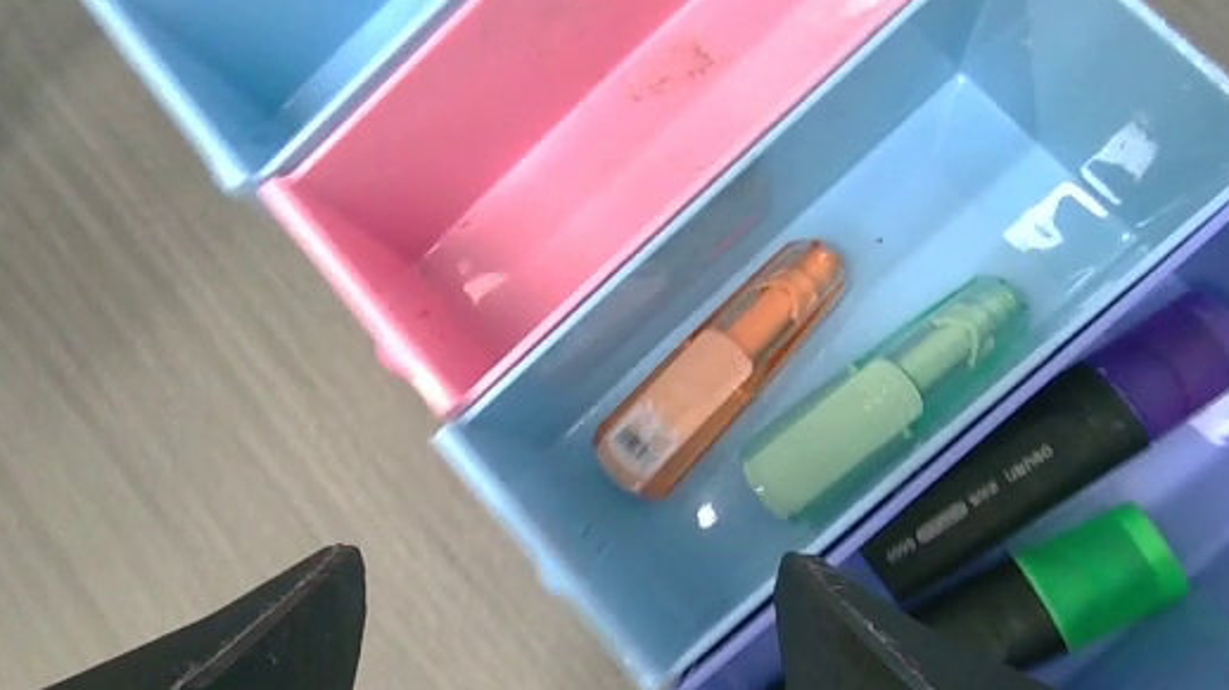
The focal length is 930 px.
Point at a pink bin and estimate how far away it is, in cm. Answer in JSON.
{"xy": [656, 29], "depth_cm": 27.5}
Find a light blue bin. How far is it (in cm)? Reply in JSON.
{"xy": [1030, 131], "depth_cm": 24.8}
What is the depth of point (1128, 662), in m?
0.22
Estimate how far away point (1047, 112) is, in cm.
23.5
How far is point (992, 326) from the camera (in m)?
0.24
